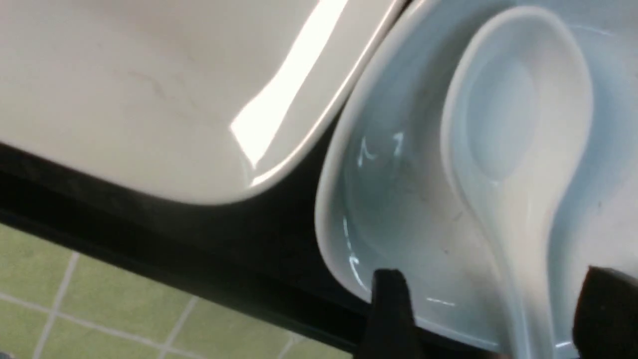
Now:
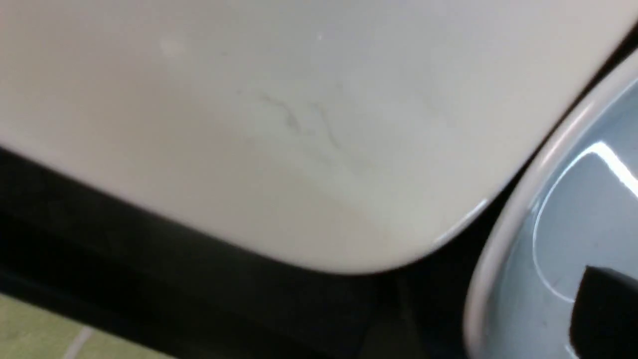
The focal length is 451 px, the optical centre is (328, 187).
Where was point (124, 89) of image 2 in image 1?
[34, 78]
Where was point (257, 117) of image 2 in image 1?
[132, 89]
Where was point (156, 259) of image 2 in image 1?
[106, 199]
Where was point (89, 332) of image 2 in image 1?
[78, 254]
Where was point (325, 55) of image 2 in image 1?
[176, 36]
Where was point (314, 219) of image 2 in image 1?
[180, 165]
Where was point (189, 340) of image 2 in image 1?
[137, 258]
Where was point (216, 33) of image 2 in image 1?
[91, 29]
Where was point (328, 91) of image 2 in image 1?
[183, 64]
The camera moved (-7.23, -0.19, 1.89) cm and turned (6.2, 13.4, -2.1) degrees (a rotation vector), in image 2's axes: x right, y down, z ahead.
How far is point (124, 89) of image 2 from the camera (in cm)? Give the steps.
Same point in image 1: (34, 78)
Lens distortion: small
With the camera's turn undone = (34, 78) rotated by (-6.2, -13.4, 2.1) degrees = (-132, 97)
Parallax in x = -132 - 124 = -256 px
Pixels from centre = -132 - 328 = -460 px
Depth = (focal length * move right - pixels from centre * move ahead) / parallax = (451 * (-7.23) - (-460) * 1.89) / (-256) = (-3260.73 - (-869.4)) / (-256) = -2391.33 / (-256) = 9.3 cm
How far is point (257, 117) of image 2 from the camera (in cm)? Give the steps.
Same point in image 1: (132, 89)
Lens distortion: small
With the camera's turn undone = (132, 89) rotated by (-6.2, -13.4, 2.1) degrees = (-1, 119)
Parallax in x = -1 - 257 = -258 px
Pixels from centre = -1 - 328 = -329 px
Depth = (focal length * move right - pixels from centre * move ahead) / parallax = (451 * (-7.23) - (-329) * 1.89) / (-258) = (-3260.73 - (-621.81)) / (-258) = -2638.92 / (-258) = 10.2 cm
